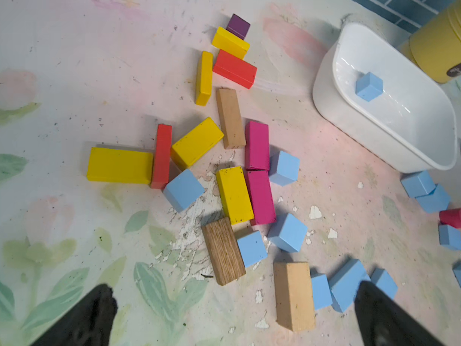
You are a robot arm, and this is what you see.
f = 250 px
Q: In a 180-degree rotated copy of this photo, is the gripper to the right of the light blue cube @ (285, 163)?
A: yes
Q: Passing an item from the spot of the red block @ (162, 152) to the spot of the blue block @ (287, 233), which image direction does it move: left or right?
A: right
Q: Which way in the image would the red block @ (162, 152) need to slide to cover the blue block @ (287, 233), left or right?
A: right
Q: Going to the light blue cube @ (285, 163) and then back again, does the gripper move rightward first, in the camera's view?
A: yes
